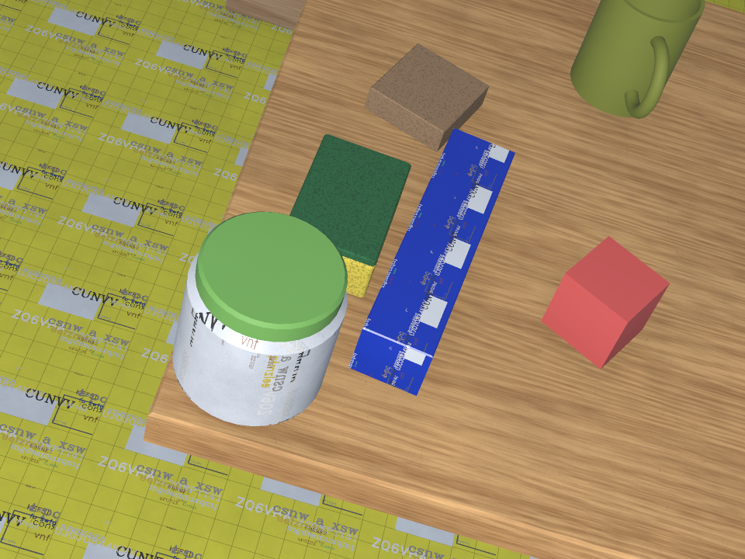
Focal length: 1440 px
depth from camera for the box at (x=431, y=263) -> 87.3 cm.
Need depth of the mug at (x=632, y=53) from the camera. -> 101.7 cm.
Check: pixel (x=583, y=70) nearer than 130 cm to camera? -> Yes.
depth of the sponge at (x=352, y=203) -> 89.4 cm.
